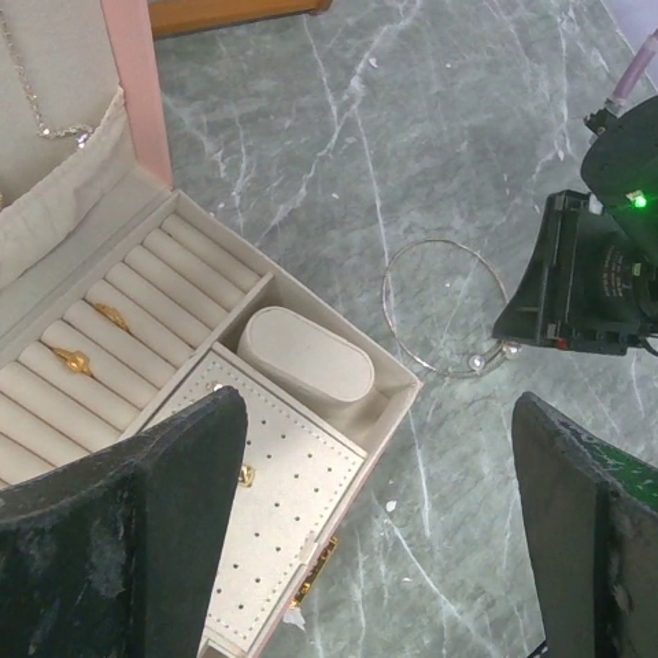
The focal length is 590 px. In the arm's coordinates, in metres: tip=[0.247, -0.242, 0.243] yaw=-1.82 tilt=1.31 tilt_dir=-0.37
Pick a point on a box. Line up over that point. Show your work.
Box: at (29, 329)
Going straight down, the gripper lands at: (225, 499)
Offset right in the image ≈ -0.107 m
Offset up in the image ≈ 0.059 m
Image right, in the arm's axes = (cos(yaw), sin(yaw)) = (cos(-1.82), sin(-1.82)) = (-0.247, -0.969)
Image up, in the arm's axes = (-sin(yaw), cos(yaw)) = (0.969, -0.247)
Move = offset right * image right + offset up * image up = -0.107 * (-0.247, -0.969) + 0.059 * (0.969, -0.247) = (0.084, 0.089) m
New position = tip + move = (0.247, -0.242) + (0.084, 0.089) = (0.331, -0.153) m
Distance to move = sqrt(0.084^2 + 0.089^2) = 0.122 m
Lined up before the move (within 0.02 m)? 0.122 >= 0.02, so no
